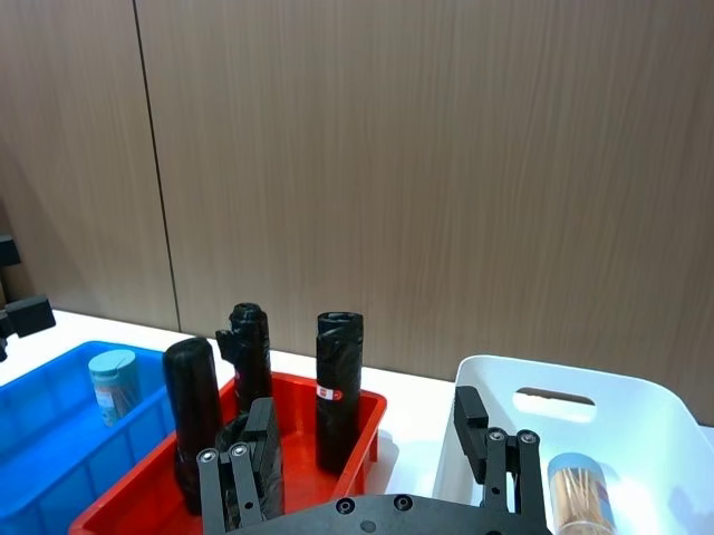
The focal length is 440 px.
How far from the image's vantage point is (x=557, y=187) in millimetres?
501

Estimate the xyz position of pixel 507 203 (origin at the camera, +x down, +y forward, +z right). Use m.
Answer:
(-0.077, 0.524, 0.182)

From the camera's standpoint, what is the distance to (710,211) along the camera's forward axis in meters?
0.460

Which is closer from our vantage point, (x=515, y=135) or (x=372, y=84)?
(x=515, y=135)

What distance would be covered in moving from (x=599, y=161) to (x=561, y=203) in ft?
0.192

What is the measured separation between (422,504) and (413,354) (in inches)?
20.64

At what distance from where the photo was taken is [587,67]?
0.457 meters

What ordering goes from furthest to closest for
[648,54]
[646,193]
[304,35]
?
[304,35] → [646,193] → [648,54]

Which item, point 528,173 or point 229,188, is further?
point 229,188

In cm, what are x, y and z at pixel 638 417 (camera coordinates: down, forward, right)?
(14.4, 41.9, 27.3)

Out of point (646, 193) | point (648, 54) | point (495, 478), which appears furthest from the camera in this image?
point (646, 193)

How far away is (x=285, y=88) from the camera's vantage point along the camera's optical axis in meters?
0.565

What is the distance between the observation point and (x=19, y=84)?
0.681 m

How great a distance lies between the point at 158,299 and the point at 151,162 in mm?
228

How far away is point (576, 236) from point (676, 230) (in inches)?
3.92

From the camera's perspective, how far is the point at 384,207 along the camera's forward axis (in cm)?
57.2

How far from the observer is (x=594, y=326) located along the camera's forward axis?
1.755 feet

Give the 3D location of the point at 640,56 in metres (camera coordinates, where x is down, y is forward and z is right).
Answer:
(-0.214, 0.439, 0.289)

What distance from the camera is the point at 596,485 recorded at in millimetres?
385

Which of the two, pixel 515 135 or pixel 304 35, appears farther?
pixel 304 35

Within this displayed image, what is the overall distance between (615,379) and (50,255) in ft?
2.899

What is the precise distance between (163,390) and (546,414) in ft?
1.321

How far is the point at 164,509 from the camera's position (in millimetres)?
388
